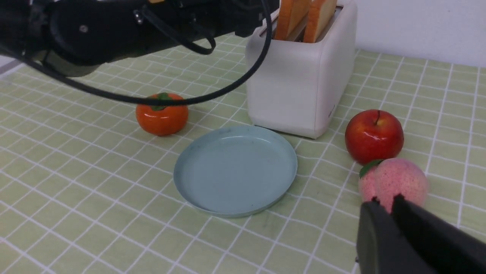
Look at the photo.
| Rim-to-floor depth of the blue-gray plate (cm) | 1.3 centimetres |
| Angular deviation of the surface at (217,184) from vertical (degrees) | 89 degrees |
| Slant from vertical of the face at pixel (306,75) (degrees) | 4 degrees |
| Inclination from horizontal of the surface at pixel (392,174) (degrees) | 25 degrees |
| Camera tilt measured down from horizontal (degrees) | 39 degrees |
